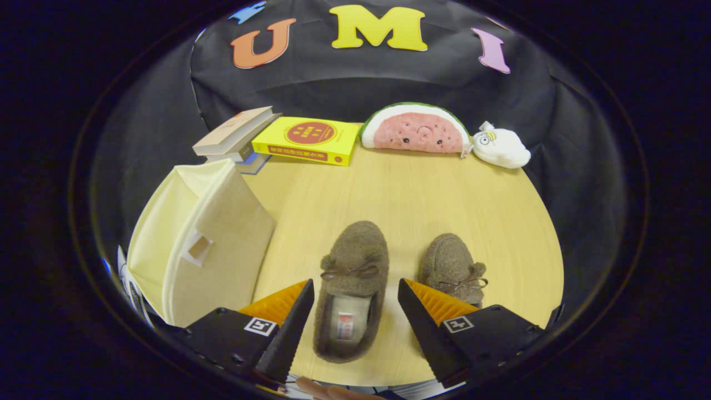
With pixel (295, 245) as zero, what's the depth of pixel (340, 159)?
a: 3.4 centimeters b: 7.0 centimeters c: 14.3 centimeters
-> c: 14.3 centimeters
